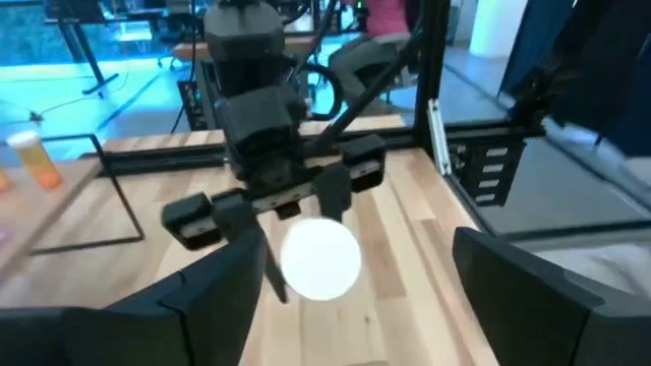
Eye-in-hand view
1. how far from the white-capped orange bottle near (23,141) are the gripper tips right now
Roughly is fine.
roughly 16 inches
